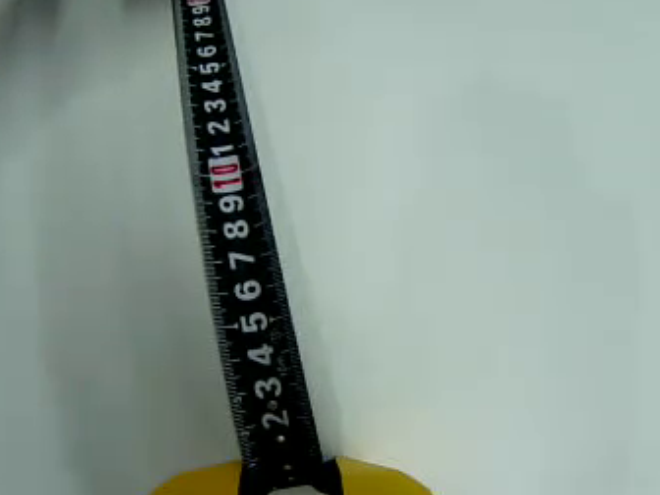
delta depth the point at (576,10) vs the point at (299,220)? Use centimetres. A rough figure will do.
3 centimetres
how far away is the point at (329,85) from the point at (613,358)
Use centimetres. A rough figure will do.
15 centimetres
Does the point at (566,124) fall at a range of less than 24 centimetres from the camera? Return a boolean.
true
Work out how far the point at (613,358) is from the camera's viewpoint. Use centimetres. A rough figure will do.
13 centimetres
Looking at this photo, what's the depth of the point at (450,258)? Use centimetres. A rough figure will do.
14 centimetres
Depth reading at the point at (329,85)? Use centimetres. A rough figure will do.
16 centimetres
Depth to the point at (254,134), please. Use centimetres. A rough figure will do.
15 centimetres
